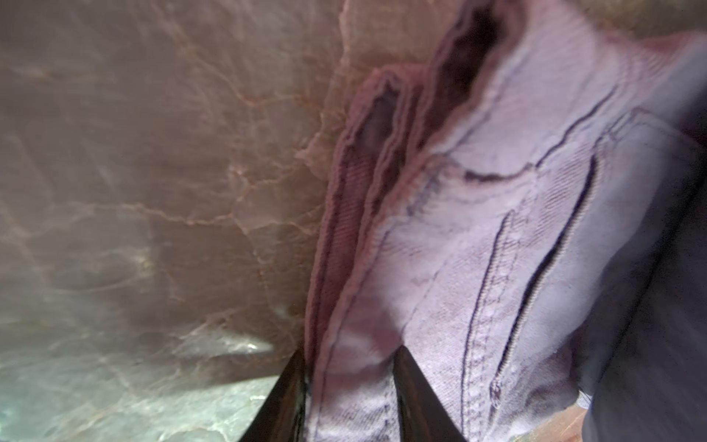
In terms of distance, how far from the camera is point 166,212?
6.0 centimetres

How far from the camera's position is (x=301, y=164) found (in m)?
0.068

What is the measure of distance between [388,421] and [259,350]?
2.28 inches

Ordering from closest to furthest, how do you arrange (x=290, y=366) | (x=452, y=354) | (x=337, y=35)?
(x=337, y=35)
(x=290, y=366)
(x=452, y=354)

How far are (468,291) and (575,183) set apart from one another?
5.1cm

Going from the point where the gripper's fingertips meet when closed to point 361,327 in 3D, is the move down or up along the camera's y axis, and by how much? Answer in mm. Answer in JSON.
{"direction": "up", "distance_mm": 19}

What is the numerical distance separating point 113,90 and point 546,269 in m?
0.148

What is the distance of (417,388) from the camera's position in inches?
2.82

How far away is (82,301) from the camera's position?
61mm

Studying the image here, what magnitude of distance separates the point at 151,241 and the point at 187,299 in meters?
0.019

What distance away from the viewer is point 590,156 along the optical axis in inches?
3.25

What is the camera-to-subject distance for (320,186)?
7.3 centimetres

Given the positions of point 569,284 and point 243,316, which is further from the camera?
point 569,284

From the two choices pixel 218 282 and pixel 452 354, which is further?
pixel 452 354

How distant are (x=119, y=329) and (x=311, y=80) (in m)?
0.079

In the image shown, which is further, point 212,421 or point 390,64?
point 212,421

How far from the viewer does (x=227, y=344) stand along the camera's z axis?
0.081m

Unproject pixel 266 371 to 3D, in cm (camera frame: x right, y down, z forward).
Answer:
(-3.1, 5.2, 9.1)

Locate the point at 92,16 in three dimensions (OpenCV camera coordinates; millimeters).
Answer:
(-47, -34, 45)

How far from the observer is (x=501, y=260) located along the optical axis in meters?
0.094

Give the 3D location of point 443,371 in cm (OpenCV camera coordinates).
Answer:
(4.2, 6.4, 11.2)

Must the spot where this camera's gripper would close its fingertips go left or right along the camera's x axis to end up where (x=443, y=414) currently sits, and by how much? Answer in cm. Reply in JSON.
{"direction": "right", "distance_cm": 2.4}

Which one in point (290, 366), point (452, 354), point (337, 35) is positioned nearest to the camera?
point (337, 35)

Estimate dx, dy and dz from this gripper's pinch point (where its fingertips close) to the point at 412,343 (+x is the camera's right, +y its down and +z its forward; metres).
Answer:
(0.025, -0.006, 0.002)

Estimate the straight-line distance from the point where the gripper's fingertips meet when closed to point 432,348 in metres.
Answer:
0.036

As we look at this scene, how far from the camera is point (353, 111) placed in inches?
2.61

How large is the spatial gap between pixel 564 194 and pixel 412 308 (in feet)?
0.214
